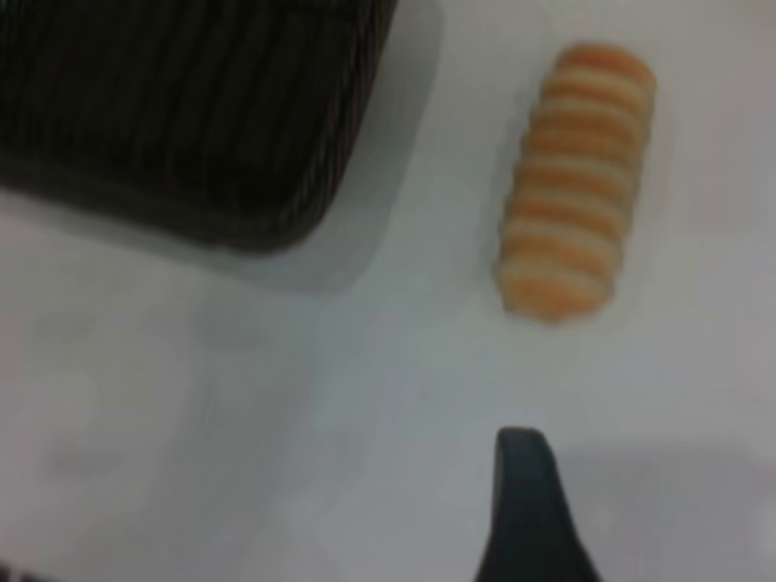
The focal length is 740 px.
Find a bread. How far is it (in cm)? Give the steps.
Pixel: (580, 182)
Endpoints: (542, 321), (609, 45)
Size in pixels = sqrt((609 - 542)^2 + (321 - 45)^2) = 284 px
Actual size ≈ 14.9 cm
Depth = focal length * actual size / size in pixels = 740 * 14.9 / 284 = 38.8 cm
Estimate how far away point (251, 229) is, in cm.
35.1
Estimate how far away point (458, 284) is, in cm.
41.1
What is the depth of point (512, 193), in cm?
39.1
